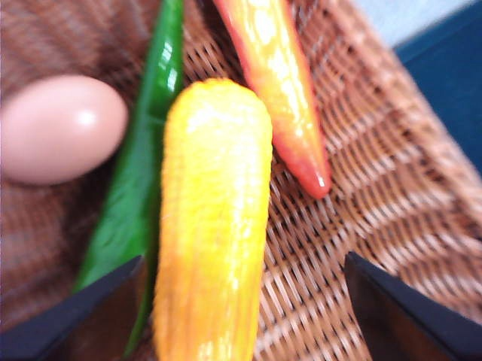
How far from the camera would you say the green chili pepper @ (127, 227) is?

14 centimeters.

